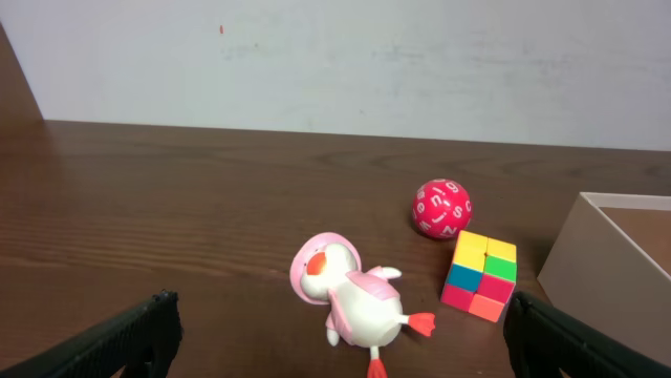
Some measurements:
Check whether the red toy measures more than 98 mm from side to side. True or false?
Answer: false
Depth reading at the colour cube? [millimetres] Tell me briefly.
Answer: That's 278 mm.
